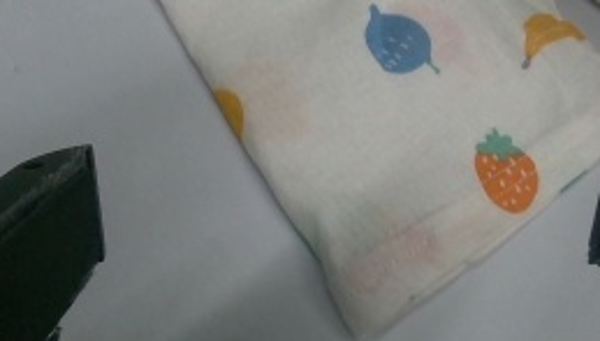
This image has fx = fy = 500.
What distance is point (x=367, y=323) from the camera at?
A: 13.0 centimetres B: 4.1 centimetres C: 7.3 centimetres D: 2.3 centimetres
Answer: A
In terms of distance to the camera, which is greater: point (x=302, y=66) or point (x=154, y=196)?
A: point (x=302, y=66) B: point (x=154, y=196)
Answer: A
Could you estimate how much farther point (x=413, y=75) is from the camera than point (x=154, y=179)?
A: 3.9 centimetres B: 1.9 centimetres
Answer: A
